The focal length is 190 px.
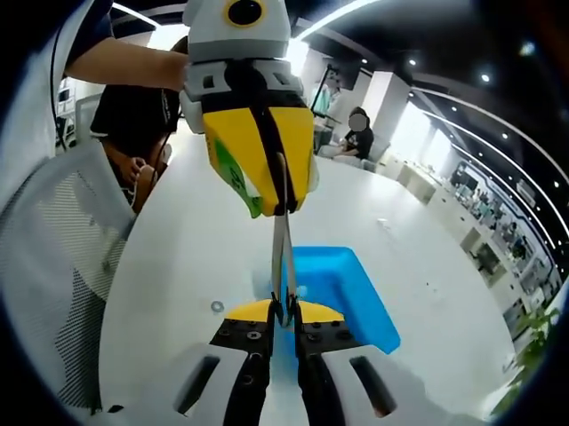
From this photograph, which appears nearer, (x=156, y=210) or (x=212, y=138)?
(x=212, y=138)

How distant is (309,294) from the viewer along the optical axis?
25.0 centimetres

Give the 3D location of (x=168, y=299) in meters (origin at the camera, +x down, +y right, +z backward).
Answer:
(0.098, -0.140, -0.178)

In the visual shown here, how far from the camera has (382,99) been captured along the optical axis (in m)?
3.027

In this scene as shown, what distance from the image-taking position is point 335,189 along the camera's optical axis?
581 mm

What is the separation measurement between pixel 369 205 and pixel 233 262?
48.1cm

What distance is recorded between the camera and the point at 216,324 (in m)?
0.179

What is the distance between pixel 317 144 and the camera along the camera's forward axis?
2374 millimetres

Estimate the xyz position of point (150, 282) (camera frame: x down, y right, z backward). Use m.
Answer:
(0.083, -0.171, -0.183)

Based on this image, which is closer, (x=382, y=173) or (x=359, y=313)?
(x=359, y=313)

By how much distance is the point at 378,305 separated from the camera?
8.06 inches

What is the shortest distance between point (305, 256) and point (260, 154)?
200 mm

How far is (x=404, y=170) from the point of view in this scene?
260.3 cm

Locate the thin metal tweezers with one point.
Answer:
[279, 257]

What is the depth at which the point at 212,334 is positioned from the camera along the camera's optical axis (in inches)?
6.59

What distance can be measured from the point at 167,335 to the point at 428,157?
5.985 metres

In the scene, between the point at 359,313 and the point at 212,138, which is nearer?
the point at 212,138

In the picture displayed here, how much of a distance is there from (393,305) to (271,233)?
25.8 cm
